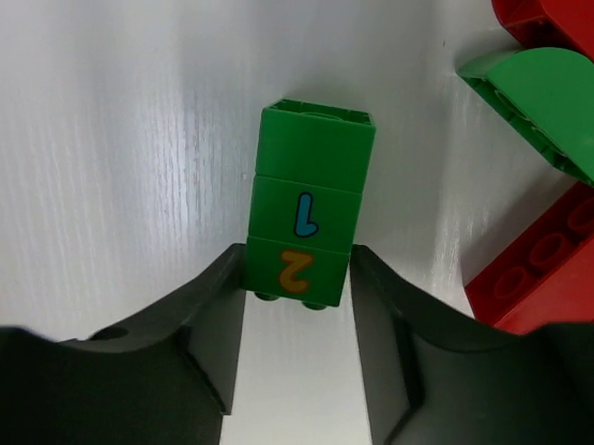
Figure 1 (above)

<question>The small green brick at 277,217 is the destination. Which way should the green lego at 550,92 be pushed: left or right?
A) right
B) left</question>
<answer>B</answer>
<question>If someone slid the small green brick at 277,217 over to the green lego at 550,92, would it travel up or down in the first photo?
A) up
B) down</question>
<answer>A</answer>
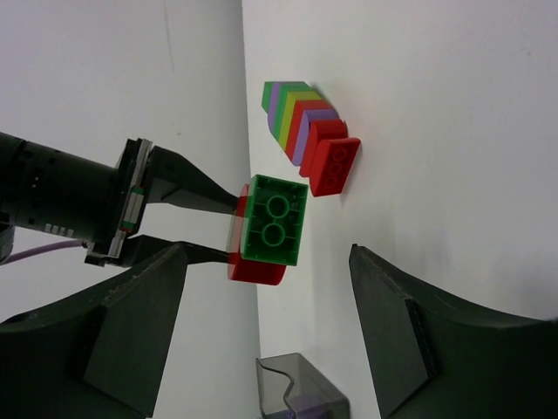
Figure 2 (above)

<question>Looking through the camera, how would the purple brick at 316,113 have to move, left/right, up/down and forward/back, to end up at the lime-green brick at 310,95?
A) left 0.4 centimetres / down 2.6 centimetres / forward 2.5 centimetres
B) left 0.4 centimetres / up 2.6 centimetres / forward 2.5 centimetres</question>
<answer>B</answer>
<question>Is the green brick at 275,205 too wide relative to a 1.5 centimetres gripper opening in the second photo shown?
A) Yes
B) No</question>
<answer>A</answer>
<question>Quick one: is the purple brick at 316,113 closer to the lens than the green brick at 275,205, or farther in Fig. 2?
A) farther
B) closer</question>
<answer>A</answer>
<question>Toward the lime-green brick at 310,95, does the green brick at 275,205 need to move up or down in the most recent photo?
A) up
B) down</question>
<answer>A</answer>
